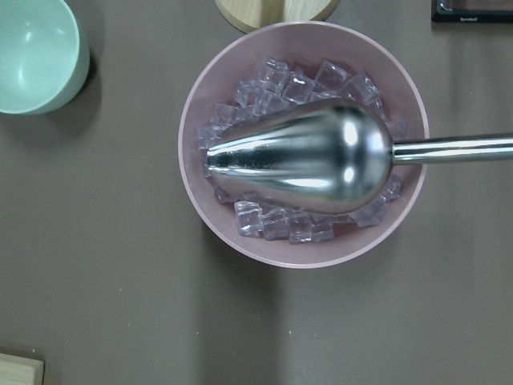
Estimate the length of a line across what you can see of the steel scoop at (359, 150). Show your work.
Real span ≈ 7.9 cm
Edge pixels: (348, 211), (368, 110)
Apparent span = sqrt((368 - 348)^2 + (211 - 110)^2) = 103 px
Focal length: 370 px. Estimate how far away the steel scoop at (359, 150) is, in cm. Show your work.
Distance from the camera = focal length * real span / apparent span = 370 * 7.9 / 103 = 28.4 cm
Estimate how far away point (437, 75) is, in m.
0.380
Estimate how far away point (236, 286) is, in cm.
39.3
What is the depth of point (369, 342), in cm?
37.3
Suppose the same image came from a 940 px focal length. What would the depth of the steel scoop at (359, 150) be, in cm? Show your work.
Distance from the camera = focal length * real span / apparent span = 940 * 7.9 / 103 = 72.1 cm
